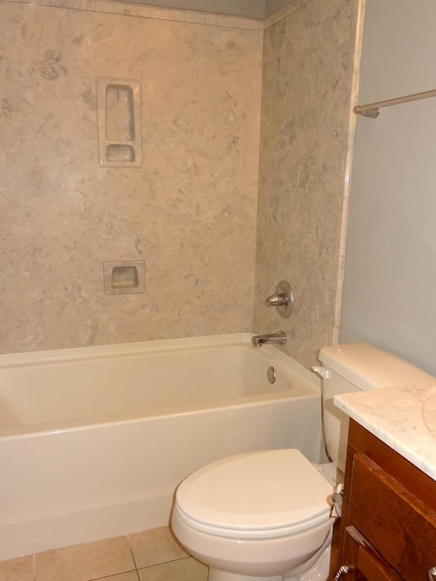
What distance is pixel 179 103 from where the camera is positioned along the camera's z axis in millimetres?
2235

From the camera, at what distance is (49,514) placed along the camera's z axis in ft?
5.46

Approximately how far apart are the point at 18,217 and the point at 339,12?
1527mm

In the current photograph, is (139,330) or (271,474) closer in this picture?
(271,474)

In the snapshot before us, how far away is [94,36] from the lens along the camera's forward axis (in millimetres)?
2053

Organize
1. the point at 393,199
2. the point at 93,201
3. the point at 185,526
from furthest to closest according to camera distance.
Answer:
1. the point at 93,201
2. the point at 393,199
3. the point at 185,526

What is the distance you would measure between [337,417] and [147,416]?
0.66 m

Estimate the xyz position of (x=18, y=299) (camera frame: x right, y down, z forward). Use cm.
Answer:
(-92, 4, 217)

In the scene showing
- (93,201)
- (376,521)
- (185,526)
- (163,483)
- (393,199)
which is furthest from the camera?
(93,201)

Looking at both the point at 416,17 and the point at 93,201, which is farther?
the point at 93,201

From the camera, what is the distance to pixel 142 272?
234 cm

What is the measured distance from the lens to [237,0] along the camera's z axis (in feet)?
7.30

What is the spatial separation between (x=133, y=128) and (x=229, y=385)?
53.3 inches

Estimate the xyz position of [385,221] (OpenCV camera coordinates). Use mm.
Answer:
(534, -220, 1523)

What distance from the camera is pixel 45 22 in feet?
6.52

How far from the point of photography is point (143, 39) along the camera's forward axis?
212cm

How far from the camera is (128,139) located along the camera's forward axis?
2.21 m

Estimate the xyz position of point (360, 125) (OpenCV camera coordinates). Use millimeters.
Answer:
(482, -556, 1618)

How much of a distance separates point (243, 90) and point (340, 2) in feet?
2.35

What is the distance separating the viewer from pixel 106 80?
2104 millimetres

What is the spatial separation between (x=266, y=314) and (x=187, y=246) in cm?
53

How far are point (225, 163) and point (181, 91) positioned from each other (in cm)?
39

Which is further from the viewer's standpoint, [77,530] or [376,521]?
[77,530]
